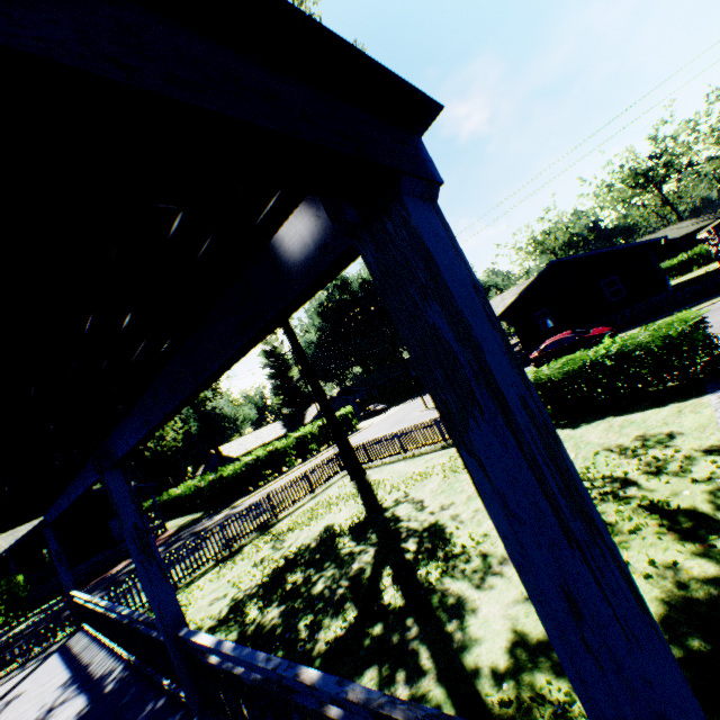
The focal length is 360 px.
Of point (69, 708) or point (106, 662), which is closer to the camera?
point (69, 708)

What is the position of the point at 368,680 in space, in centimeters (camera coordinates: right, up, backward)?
(12, -452, -508)

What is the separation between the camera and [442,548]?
7.58 metres

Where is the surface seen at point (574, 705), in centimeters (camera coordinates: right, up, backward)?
(211, -341, -355)

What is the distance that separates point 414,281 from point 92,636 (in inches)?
521

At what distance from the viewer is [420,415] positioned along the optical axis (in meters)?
30.1

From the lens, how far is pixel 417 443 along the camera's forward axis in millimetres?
17406

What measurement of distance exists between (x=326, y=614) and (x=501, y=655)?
3.92 meters

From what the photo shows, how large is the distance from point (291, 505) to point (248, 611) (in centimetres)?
974

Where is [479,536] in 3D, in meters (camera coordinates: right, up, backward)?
(2.47, -3.63, -7.43)

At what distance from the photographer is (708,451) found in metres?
6.51

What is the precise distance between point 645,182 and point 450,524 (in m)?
77.8

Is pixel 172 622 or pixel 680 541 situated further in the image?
pixel 680 541

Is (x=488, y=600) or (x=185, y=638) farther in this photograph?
(x=488, y=600)

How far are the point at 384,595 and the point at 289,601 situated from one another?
2906 millimetres

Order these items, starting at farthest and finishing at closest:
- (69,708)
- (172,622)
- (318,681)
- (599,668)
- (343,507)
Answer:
1. (343,507)
2. (69,708)
3. (172,622)
4. (318,681)
5. (599,668)

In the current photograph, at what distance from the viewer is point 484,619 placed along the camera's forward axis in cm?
518

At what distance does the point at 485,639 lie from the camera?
4.83 metres

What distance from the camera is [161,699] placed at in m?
5.09

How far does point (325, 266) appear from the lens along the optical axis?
1.53m

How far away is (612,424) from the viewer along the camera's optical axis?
32.2ft

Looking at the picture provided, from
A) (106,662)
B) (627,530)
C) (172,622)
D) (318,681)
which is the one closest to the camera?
(318,681)

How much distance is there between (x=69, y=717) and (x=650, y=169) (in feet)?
280
